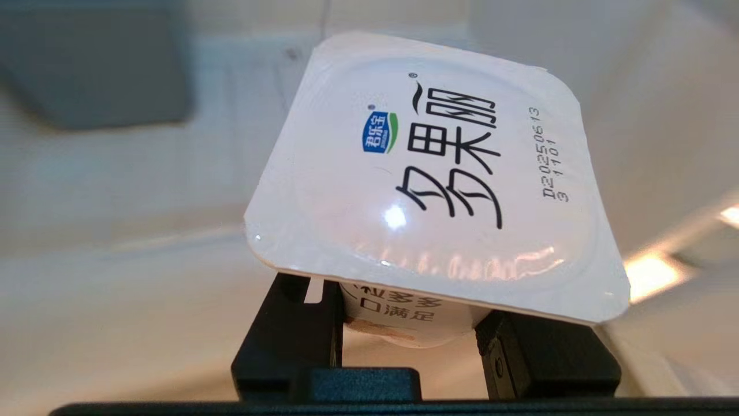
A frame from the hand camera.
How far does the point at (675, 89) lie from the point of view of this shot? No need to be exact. Around 160mm.
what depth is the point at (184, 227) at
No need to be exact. Around 198mm.
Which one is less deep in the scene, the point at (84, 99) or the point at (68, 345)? The point at (68, 345).
